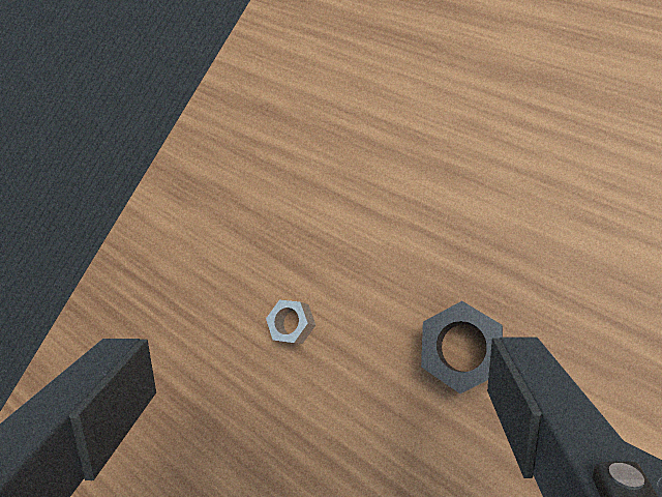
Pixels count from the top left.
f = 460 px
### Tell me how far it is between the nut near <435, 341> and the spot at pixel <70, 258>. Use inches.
62.6

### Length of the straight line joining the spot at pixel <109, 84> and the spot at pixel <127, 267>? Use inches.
64.3

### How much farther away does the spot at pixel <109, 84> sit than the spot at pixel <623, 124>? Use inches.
57.7

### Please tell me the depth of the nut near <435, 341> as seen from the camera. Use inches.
7.3

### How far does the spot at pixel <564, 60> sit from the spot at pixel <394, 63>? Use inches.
3.3

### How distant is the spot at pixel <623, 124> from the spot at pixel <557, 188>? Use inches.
1.6

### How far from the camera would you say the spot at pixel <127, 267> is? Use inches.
10.9

